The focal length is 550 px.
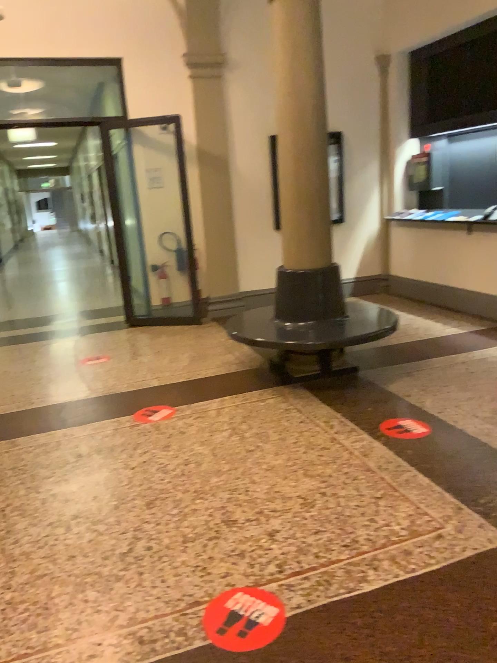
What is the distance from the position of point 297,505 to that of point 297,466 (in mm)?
372

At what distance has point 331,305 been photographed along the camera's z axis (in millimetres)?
4223

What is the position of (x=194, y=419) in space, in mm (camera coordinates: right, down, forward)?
(-355, 635, 3660)

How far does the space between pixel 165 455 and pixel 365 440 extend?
116cm

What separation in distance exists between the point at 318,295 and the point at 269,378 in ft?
2.47

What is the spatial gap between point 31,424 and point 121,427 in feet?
2.16

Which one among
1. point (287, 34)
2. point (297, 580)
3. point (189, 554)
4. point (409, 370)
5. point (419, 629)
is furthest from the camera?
point (409, 370)

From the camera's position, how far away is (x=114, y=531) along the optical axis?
247cm

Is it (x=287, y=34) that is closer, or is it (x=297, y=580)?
(x=297, y=580)

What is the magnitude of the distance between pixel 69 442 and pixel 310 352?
183 cm

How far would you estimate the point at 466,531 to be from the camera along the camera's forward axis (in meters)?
2.29

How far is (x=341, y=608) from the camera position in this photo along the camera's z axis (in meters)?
1.94

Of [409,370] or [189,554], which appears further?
[409,370]

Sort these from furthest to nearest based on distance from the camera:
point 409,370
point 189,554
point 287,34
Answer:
point 409,370 → point 287,34 → point 189,554

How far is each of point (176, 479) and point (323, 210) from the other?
2.30 m

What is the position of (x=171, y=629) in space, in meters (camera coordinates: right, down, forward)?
(-0.27, 1.06, 1.91)

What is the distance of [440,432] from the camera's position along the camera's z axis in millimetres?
3213

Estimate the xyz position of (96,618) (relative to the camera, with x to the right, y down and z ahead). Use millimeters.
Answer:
(-544, 1057, 1969)

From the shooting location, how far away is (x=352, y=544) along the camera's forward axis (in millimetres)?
2283

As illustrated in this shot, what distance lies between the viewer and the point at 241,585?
6.86ft

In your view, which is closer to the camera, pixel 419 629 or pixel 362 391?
pixel 419 629

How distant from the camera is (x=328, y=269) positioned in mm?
4230

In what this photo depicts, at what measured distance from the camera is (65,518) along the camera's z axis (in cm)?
261
